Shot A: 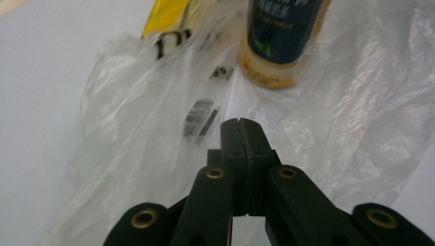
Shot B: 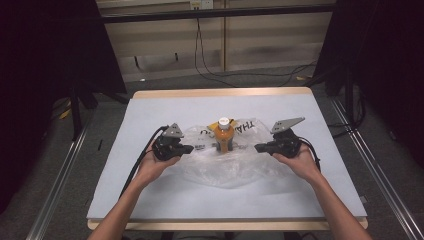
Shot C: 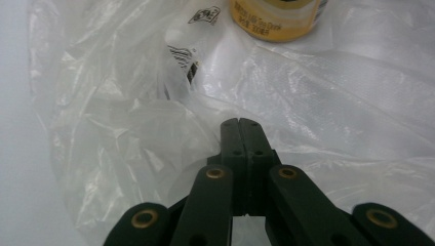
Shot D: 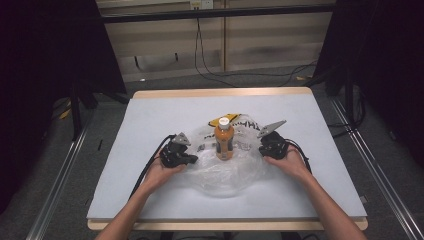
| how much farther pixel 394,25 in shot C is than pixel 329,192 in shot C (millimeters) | 41 |
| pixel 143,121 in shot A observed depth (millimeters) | 180 |
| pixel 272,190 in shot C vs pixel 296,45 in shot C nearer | pixel 272,190 in shot C |
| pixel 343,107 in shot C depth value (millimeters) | 135 |
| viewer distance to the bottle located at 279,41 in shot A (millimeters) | 145 |
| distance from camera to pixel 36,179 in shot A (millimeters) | 162 |
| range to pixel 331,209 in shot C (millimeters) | 56 |
